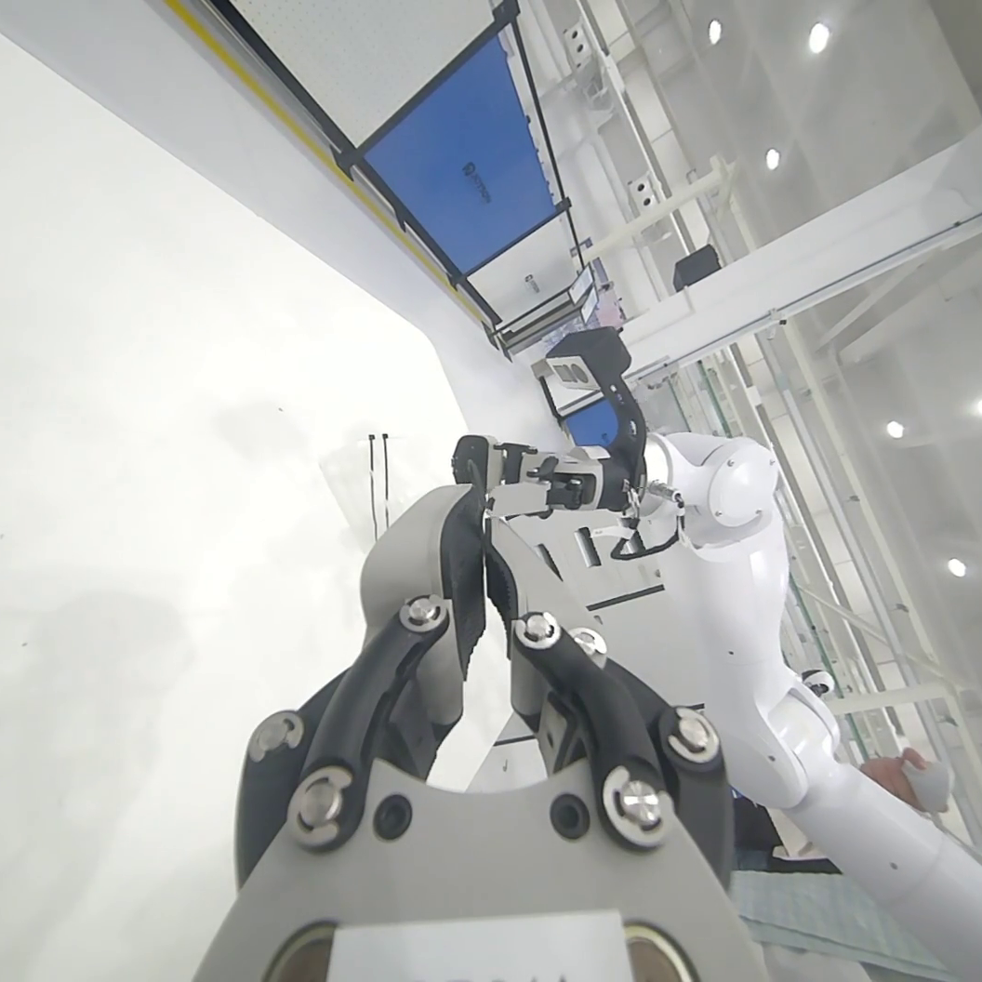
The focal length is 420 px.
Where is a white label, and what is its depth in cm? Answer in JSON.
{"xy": [556, 946], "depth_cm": 4.6}
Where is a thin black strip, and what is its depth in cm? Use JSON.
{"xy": [626, 594], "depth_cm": 114.3}
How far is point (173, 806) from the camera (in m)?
0.189
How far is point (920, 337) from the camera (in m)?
2.933
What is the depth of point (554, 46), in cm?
335.0
